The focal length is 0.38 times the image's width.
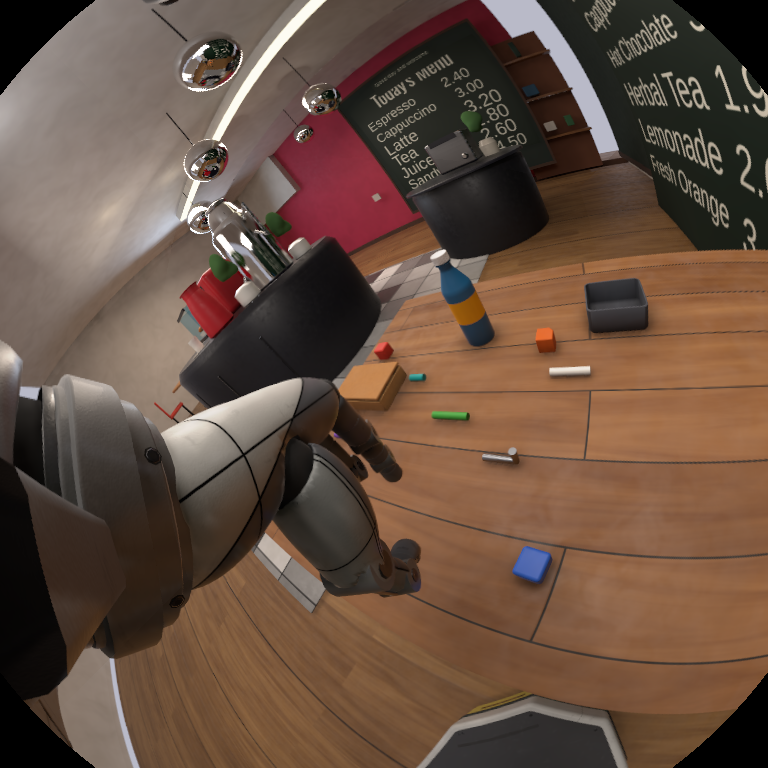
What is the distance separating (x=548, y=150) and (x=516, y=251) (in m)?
2.76

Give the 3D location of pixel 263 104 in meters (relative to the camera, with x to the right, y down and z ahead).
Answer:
(-1.726, -4.004, 2.492)

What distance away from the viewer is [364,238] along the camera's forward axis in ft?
21.61

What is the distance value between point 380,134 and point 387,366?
5.61 m

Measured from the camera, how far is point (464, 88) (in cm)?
265.8

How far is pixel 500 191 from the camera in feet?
6.95

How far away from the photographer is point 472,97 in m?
2.75

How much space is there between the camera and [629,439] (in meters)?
0.24

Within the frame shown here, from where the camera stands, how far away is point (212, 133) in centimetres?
248.2

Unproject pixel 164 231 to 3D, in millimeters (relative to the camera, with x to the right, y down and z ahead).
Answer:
(-4898, -3403, 4509)

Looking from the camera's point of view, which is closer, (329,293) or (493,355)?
(493,355)

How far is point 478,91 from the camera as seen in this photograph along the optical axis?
2617mm

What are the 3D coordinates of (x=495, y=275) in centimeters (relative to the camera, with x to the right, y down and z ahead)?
(96.7, -94.1, 226.3)

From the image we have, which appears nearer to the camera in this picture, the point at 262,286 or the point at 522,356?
the point at 522,356

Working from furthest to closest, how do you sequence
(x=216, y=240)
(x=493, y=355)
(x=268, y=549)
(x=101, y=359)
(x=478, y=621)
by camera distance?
(x=101, y=359), (x=216, y=240), (x=268, y=549), (x=493, y=355), (x=478, y=621)

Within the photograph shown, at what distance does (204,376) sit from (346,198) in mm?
5631

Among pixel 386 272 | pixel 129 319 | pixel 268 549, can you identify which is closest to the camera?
pixel 268 549

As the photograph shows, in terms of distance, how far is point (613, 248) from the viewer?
1572mm

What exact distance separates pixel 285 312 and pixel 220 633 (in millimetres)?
2455

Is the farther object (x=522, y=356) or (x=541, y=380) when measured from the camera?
(x=522, y=356)

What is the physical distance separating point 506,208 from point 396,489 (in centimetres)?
281.3

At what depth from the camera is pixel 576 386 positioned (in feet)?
1.07

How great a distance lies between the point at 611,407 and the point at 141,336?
7.93m
